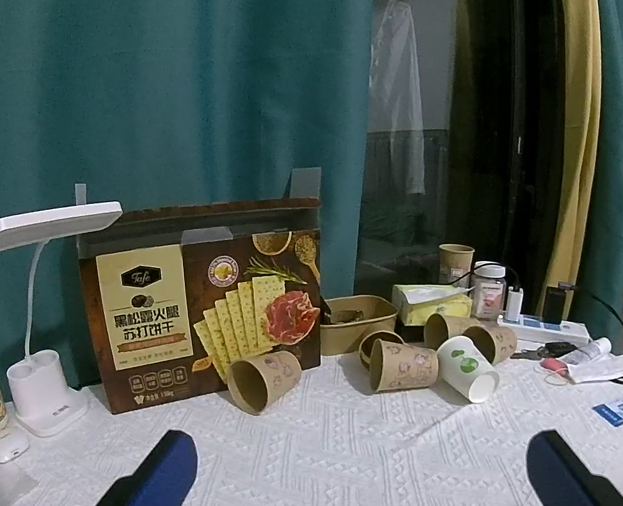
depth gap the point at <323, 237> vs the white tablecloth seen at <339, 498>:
346 mm
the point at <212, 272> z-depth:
499 mm
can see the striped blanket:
nope
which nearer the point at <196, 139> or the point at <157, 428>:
the point at <157, 428>
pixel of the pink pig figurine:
not in view
